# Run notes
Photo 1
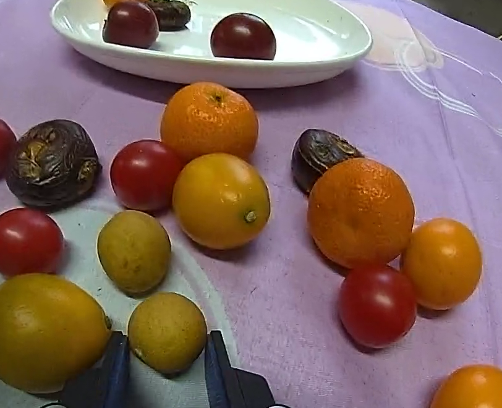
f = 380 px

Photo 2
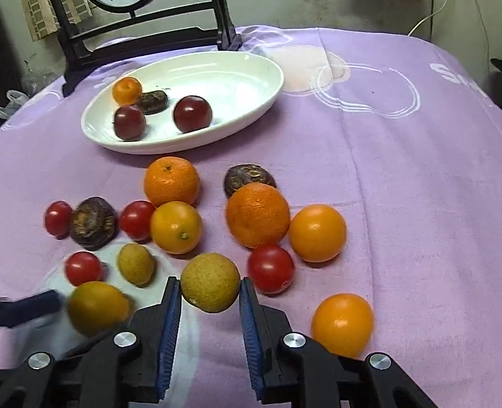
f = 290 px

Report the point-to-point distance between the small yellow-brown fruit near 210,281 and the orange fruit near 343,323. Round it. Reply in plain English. I'd say 7 cm.
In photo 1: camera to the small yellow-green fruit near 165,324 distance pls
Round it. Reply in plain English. Depth: 11 cm.
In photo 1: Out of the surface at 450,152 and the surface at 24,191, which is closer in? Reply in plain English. The surface at 24,191 is in front.
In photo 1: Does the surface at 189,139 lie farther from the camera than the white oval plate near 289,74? No
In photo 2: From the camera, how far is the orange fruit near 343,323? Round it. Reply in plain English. It's roughly 13 cm from the lens.
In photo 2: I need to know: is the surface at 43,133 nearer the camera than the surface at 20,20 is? Yes
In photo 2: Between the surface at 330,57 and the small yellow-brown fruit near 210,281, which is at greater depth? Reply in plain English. Probably the surface at 330,57.
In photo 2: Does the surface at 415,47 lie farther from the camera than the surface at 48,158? Yes
